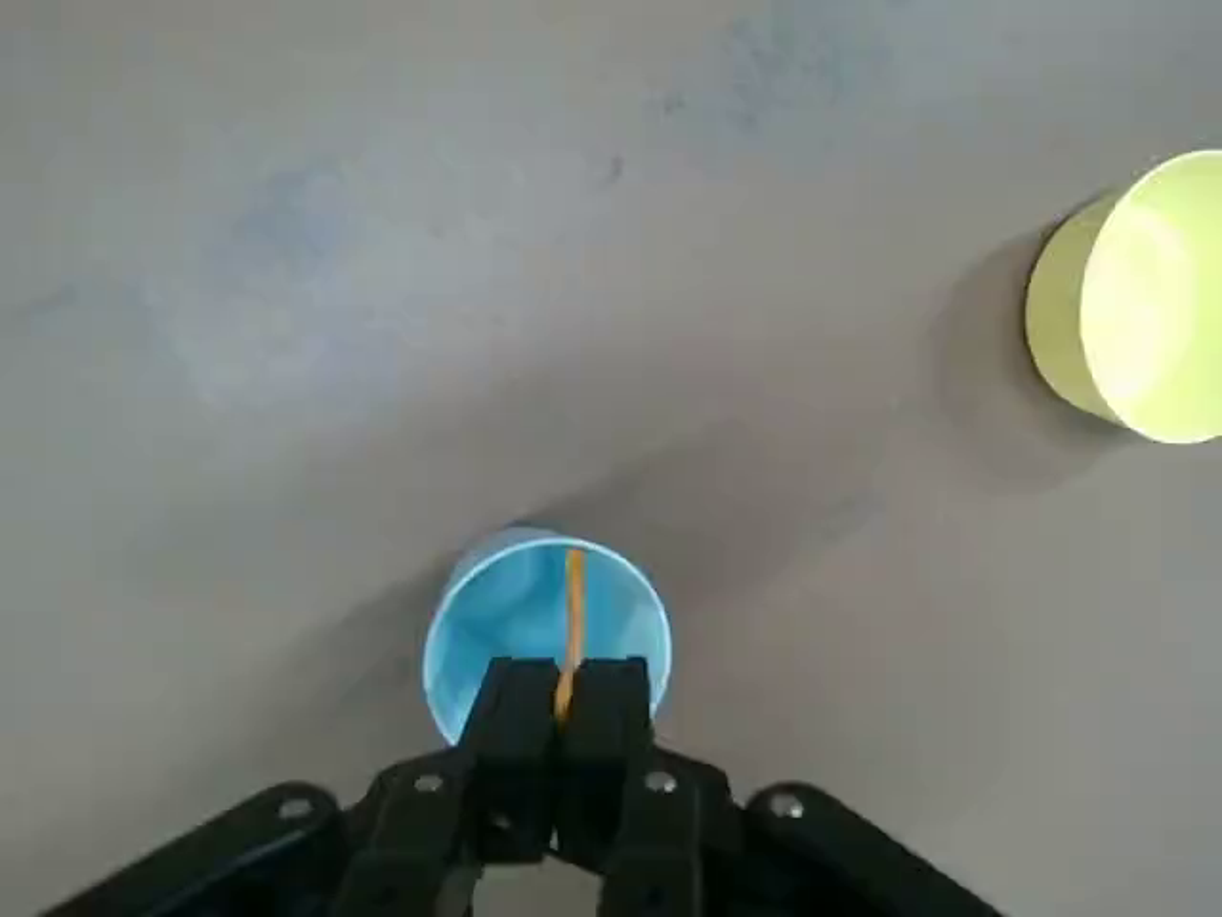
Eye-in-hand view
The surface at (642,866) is 22.0 cm above the table.
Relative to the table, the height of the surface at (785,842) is 21.5 cm.
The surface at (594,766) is 19.2 cm above the table.
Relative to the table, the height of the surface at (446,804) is 20.3 cm.
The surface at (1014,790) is 0.0 cm above the table.
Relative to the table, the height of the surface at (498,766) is 19.1 cm.
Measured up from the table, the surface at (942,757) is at 0.0 cm.
